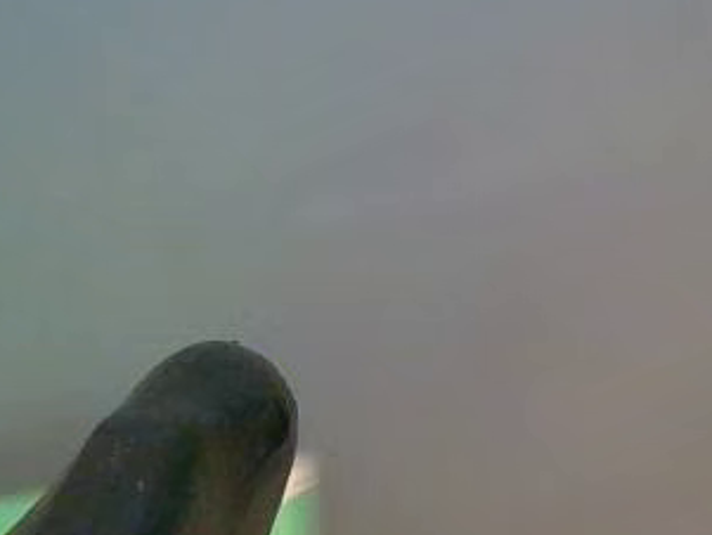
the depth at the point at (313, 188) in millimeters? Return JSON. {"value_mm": 448}
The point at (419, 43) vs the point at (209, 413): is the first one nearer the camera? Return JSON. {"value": false}
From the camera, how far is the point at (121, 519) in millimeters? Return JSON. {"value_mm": 67}
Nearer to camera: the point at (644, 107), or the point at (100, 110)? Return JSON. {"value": "point at (100, 110)"}
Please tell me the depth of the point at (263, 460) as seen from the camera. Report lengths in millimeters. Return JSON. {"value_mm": 93}
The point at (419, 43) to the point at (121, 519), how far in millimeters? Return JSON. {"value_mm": 384}
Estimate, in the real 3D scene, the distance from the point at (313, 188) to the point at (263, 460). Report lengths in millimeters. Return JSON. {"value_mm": 359}
